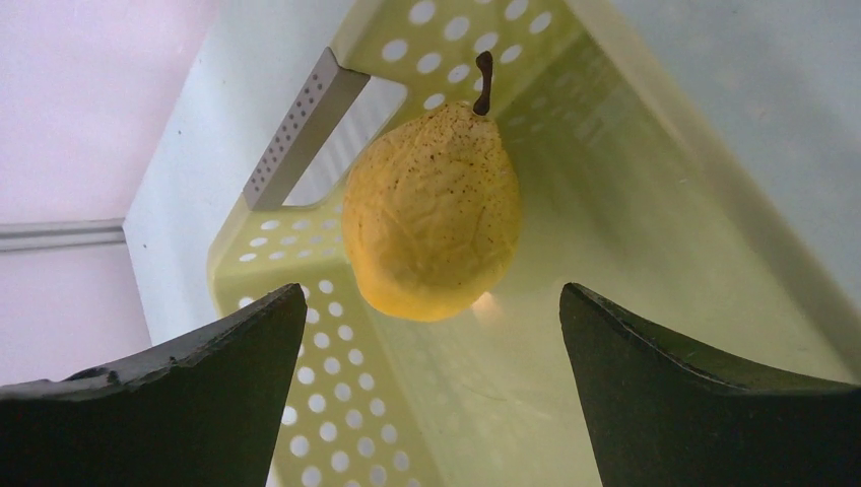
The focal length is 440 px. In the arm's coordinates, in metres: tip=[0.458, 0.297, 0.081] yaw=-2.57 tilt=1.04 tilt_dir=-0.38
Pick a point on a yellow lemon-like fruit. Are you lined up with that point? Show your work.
Yellow lemon-like fruit: at (432, 217)
Going straight down, the gripper lands at: (436, 294)
Offset right in the picture ≈ 0.002 m
Offset up in the picture ≈ 0.027 m
Picture right, in the arm's axes = (cos(yaw), sin(yaw)) = (cos(-2.57), sin(-2.57)) = (-0.841, -0.541)
Picture up, in the arm's axes = (-sin(yaw), cos(yaw)) = (0.541, -0.841)
Move = offset right · picture right + offset up · picture up = 0.002 · (-0.841, -0.541) + 0.027 · (0.541, -0.841) = (0.013, -0.024) m
Goal = tip + move = (0.458, 0.297) + (0.013, -0.024) = (0.471, 0.273) m
Distance to move = √(0.013² + (-0.024)²) = 0.027 m
Lined up (within 0.02 m)? 0.027 ≥ 0.02, so no
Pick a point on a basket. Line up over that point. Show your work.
Basket: at (435, 405)
Going straight down, the gripper lands at: (436, 294)
Offset right in the picture ≈ -0.052 m
Offset up in the picture ≈ -0.076 m
Picture right, in the arm's axes = (cos(yaw), sin(yaw)) = (cos(-2.57), sin(-2.57)) = (-0.841, -0.541)
Picture up, in the arm's axes = (-sin(yaw), cos(yaw)) = (0.541, -0.841)
Move = offset right · picture right + offset up · picture up = -0.052 · (-0.841, -0.541) + (-0.076) · (0.541, -0.841) = (0.003, 0.092) m
Goal = tip + move = (0.458, 0.297) + (0.003, 0.092) = (0.461, 0.389) m
Distance to move = √(0.003² + 0.092²) = 0.092 m
Lined up before the move (within 0.02 m)? 0.092 ≥ 0.02, so no
